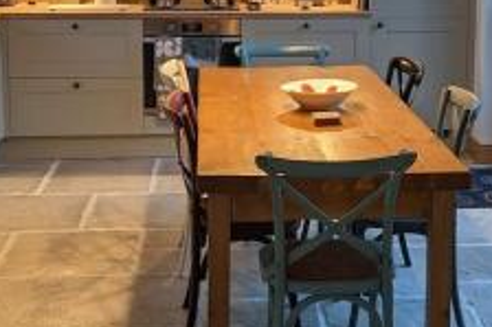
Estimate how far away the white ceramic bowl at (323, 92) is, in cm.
381.3
